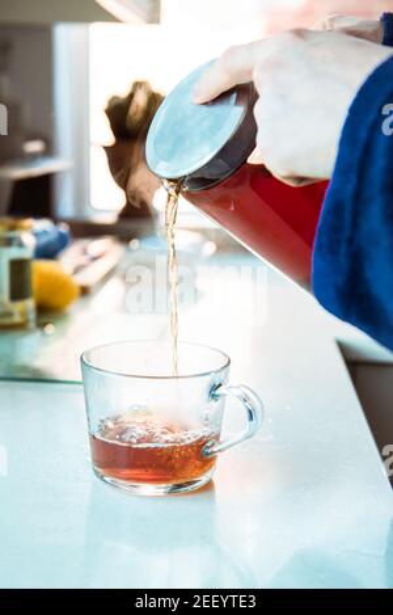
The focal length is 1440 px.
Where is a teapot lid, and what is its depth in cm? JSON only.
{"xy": [199, 130], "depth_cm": 90.4}
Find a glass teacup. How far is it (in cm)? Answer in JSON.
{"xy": [160, 415], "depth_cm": 97.7}
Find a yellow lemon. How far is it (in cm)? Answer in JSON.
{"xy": [53, 286], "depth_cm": 157.3}
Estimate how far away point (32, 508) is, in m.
0.95
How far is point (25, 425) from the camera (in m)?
1.12
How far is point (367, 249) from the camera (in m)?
0.82
